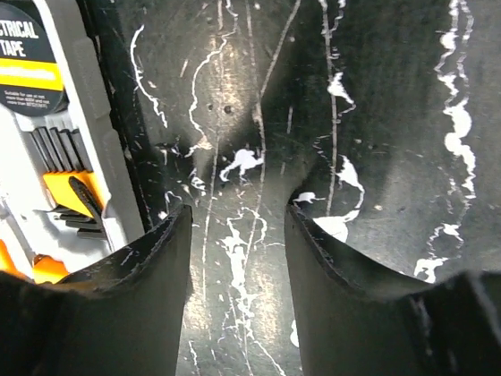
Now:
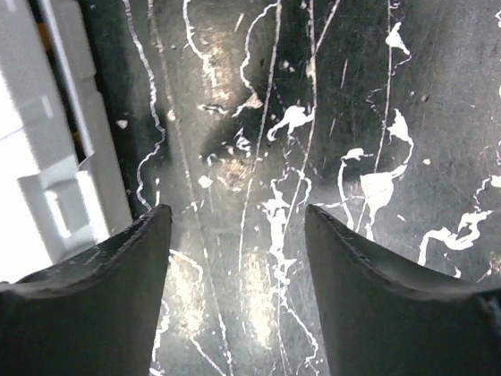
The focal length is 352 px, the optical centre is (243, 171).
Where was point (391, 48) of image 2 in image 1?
[334, 97]
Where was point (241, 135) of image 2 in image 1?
[194, 175]
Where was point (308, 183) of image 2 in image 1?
[263, 222]
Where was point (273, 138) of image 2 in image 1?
[226, 178]
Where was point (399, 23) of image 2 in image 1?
[340, 73]
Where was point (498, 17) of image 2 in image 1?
[438, 70]
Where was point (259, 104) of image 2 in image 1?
[210, 146]
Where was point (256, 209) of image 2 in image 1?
[215, 244]
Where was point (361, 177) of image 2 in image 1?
[315, 220]
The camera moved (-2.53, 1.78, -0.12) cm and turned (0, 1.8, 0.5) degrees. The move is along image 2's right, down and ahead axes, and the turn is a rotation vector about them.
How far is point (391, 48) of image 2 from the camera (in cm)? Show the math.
Match in image 1: (334, 97)
Lens distortion: small
Without the rotation = (334, 97) rotated by (0, -1.8, -0.5) degrees = (322, 97)
Shift in x = 322 − 391 = -69 px
Pixels from centre = 322 − 243 = 79 px
Depth = (focal length × move right − pixels from centre × move ahead) / shift = (352 × (-2.53) − 79 × (-0.12)) / (-69) = (-890.56 − (-9.48)) / (-69) = -881.08 / (-69) = 12.8 cm
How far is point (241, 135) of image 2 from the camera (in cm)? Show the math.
Match in image 1: (194, 175)
Lens distortion: small
Without the rotation = (194, 175) rotated by (0, -1.8, -0.5) degrees = (183, 175)
Shift in x = 183 − 241 = -58 px
Pixels from centre = 183 − 243 = -60 px
Depth = (focal length × move right − pixels from centre × move ahead) / shift = (352 × (-2.53) − (-60) × (-0.12)) / (-58) = (-890.56 − 7.2) / (-58) = -897.76 / (-58) = 15.5 cm
